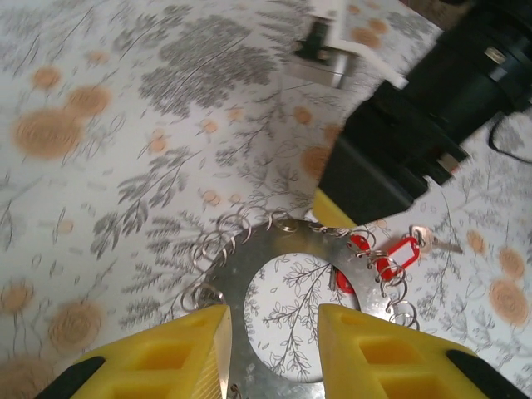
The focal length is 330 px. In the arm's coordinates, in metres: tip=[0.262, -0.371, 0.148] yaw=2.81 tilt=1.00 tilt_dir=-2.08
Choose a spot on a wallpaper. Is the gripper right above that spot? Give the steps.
Wallpaper: at (154, 118)
Spot straight below the gripper: (221, 356)
Offset right in the image ≈ -0.068 m
Offset up in the image ≈ 0.179 m
Image right, in the arm's axes = (cos(yaw), sin(yaw)) = (cos(2.81), sin(2.81)) = (-0.946, 0.326)
Image up, in the arm's axes = (-sin(yaw), cos(yaw)) = (-0.326, -0.946)
Move = offset right * image right + offset up * image up = -0.068 * (-0.946, 0.326) + 0.179 * (-0.326, -0.946) = (0.006, -0.192) m
New position = tip + move = (0.262, -0.371) + (0.006, -0.192) = (0.268, -0.563) m
Distance to move = sqrt(0.006^2 + (-0.192)^2) = 0.192 m
Lined up (within 0.02 m)? 0.192 >= 0.02, so no
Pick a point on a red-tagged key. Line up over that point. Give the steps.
Red-tagged key: at (405, 251)
Spot straight below the gripper: (221, 356)
Offset right in the image ≈ 0.147 m
Offset up in the image ≈ 0.079 m
Image right, in the arm's axes = (cos(yaw), sin(yaw)) = (cos(2.81), sin(2.81)) = (-0.946, 0.326)
Image up, in the arm's axes = (-sin(yaw), cos(yaw)) = (-0.326, -0.946)
Move = offset right * image right + offset up * image up = 0.147 * (-0.946, 0.326) + 0.079 * (-0.326, -0.946) = (-0.165, -0.027) m
New position = tip + move = (0.262, -0.371) + (-0.165, -0.027) = (0.097, -0.398) m
Distance to move = sqrt((-0.165)^2 + (-0.027)^2) = 0.167 m
Already lined up (within 0.02 m)? 0.167 >= 0.02, so no
